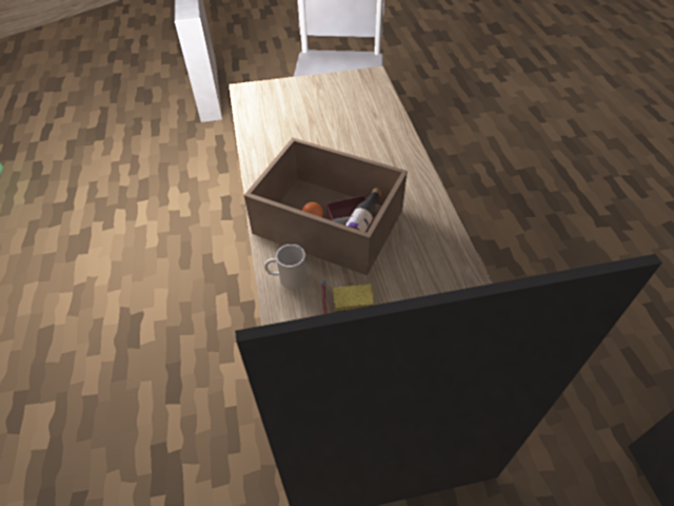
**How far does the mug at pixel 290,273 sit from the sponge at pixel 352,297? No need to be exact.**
0.2 m

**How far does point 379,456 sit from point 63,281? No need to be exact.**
1.7 m

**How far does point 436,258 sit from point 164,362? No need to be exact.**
1.2 m

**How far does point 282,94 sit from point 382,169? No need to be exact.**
0.8 m

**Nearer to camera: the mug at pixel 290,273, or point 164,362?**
The mug at pixel 290,273

